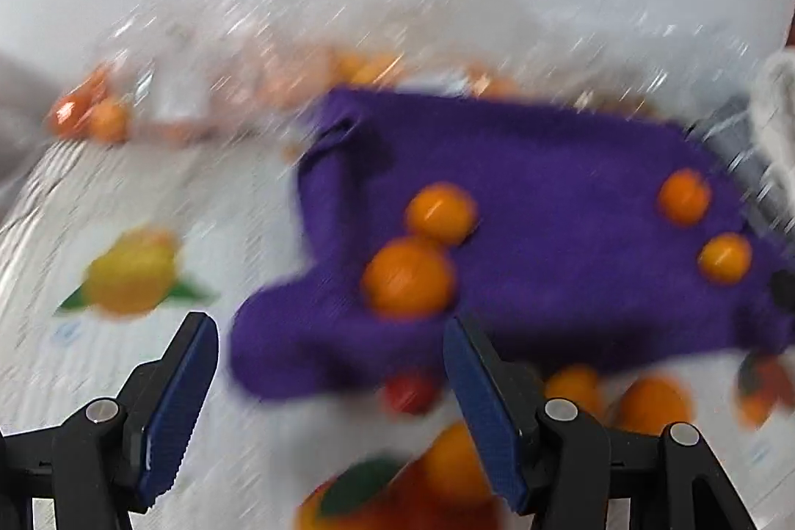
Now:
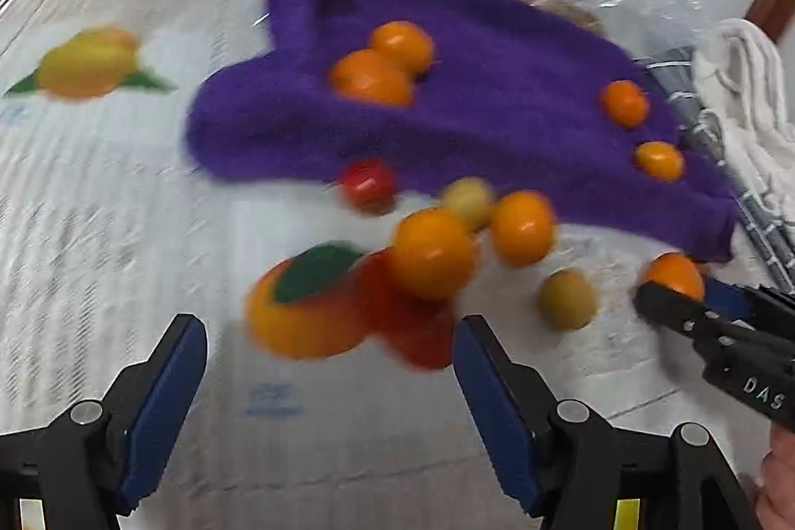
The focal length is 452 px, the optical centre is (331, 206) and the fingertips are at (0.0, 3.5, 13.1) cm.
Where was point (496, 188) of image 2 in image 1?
[544, 366]
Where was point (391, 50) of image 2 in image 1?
[428, 227]
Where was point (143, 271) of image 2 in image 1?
[201, 496]
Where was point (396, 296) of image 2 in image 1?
[436, 507]
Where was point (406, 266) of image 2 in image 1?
[439, 483]
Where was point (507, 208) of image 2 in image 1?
[556, 383]
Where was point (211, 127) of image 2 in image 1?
[250, 360]
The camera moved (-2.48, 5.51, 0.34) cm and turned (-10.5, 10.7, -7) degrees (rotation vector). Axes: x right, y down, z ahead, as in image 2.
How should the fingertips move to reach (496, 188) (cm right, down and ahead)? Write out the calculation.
Match in image 1: (544, 366)
Lens distortion: too large to triangulate
Depth ≈ 20.0 cm
Right of the camera ≈ 7.7 cm
Down from the camera ≈ -0.8 cm
From the fingertips = (right, down, depth) − fingertips = (7.7, -0.8, 20.0) − (0.0, 3.5, 13.1) = (7.7, -4.3, 6.9) cm
Between the fingers? no
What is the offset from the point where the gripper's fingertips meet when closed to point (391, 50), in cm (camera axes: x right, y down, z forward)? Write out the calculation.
Match in image 1: (428, 227)
Lens distortion: too large to triangulate
Depth ≈ 23.6 cm
Right of the camera ≈ 3.3 cm
Down from the camera ≈ -8.6 cm
From the fingertips = (right, down, depth) − fingertips = (3.3, -8.6, 23.6) − (0.0, 3.5, 13.1) = (3.3, -12.1, 10.5) cm
Between the fingers? no
